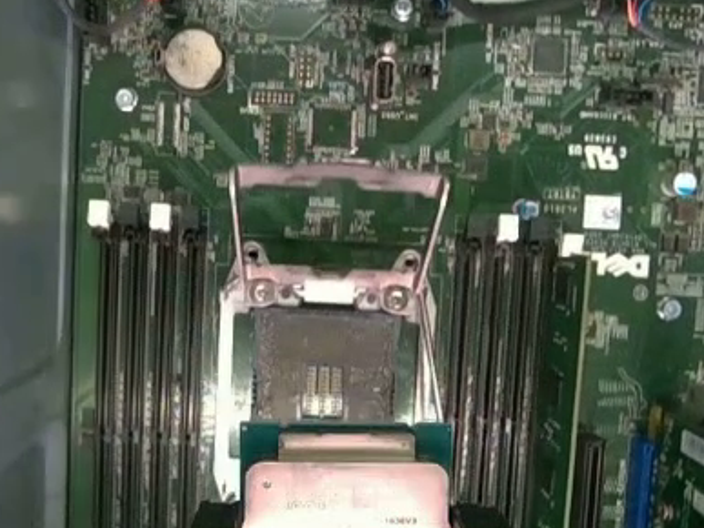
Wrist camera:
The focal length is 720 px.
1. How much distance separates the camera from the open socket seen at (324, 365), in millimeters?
257 mm
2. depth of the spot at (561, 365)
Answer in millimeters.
242 mm
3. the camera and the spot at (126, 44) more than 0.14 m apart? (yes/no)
yes
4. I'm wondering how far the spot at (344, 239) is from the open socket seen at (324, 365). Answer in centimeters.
4.5 cm
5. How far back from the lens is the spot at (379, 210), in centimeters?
25.6 cm
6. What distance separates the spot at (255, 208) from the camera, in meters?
0.254 m
